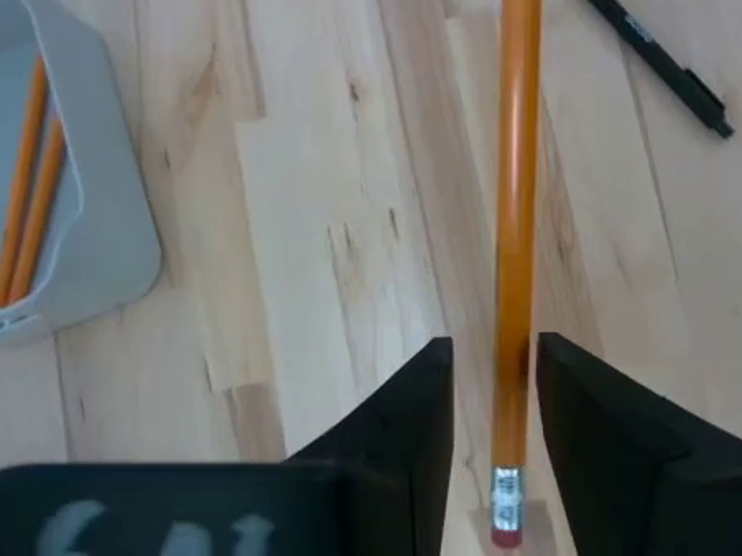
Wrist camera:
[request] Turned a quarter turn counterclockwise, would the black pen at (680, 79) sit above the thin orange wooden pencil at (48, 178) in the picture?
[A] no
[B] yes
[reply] [B] yes
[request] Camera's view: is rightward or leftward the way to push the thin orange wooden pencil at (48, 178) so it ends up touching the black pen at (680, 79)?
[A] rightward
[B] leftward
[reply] [A] rightward
